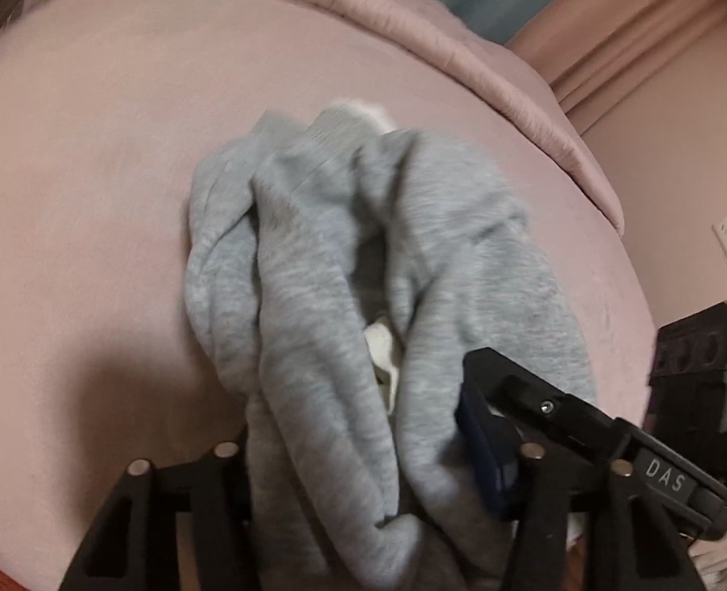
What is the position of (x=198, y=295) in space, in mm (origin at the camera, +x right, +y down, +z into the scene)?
(-60, -1, 105)

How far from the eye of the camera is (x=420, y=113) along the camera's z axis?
31.4 cm

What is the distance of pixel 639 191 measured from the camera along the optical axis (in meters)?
0.858

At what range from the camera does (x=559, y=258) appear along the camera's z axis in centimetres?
33.2

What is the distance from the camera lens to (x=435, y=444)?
3.40 inches

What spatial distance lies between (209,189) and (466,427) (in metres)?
0.134

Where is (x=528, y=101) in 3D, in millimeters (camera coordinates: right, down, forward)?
(321, -397, 489)

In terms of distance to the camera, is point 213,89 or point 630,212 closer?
point 213,89

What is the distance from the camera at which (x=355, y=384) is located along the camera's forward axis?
85 mm

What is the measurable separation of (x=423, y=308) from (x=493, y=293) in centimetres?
3.0

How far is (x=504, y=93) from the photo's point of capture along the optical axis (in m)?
0.468

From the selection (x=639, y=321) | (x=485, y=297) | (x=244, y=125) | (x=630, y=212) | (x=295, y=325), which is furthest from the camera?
(x=630, y=212)

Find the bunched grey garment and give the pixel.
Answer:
(332, 291)

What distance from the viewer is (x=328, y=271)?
0.098 meters

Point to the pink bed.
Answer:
[83,187]

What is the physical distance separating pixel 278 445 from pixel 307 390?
0.019m

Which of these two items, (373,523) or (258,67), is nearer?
(373,523)

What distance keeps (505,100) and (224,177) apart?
0.580 meters

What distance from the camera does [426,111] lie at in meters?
0.328
